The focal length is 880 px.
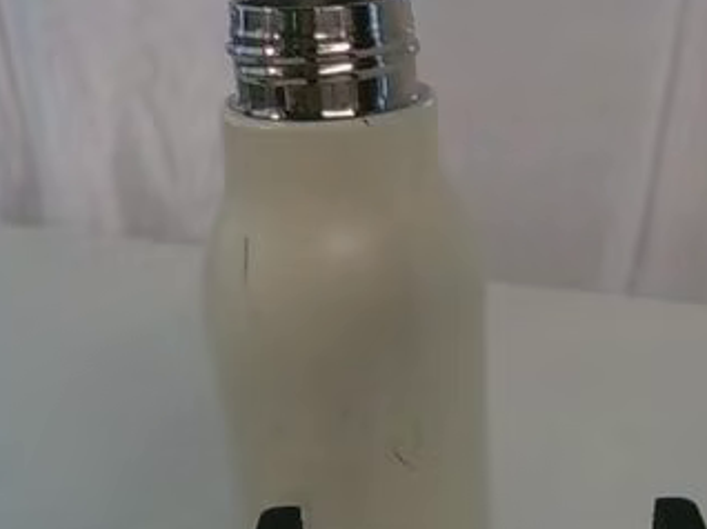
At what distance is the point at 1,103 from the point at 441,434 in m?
0.688

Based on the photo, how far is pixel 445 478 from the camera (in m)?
0.209

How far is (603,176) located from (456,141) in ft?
0.343

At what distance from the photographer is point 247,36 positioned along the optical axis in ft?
0.580

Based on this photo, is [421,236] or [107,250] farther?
[107,250]

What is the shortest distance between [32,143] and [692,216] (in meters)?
0.556

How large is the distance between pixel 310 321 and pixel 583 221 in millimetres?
434

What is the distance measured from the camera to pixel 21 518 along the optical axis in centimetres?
39.5

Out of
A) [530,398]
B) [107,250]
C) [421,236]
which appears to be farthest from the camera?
[107,250]

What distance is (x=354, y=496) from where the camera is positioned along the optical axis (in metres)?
0.200

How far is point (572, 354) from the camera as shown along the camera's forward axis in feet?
1.571

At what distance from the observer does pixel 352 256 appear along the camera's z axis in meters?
0.181

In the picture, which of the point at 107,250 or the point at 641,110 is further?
the point at 107,250

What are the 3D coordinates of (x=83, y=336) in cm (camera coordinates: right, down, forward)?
(-16.2, 4.4, 55.1)

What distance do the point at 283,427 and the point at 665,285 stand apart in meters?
0.441

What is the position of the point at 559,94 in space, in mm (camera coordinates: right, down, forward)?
(134, -110, 556)

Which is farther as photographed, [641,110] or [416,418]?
[641,110]

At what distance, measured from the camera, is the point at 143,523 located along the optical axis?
0.383m

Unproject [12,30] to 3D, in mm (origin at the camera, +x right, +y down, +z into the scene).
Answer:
(-279, -194, 746)

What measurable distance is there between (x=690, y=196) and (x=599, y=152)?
65 millimetres

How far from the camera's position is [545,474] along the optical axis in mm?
386

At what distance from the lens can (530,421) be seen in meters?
0.424

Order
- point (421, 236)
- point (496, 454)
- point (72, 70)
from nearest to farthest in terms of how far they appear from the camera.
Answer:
1. point (421, 236)
2. point (496, 454)
3. point (72, 70)
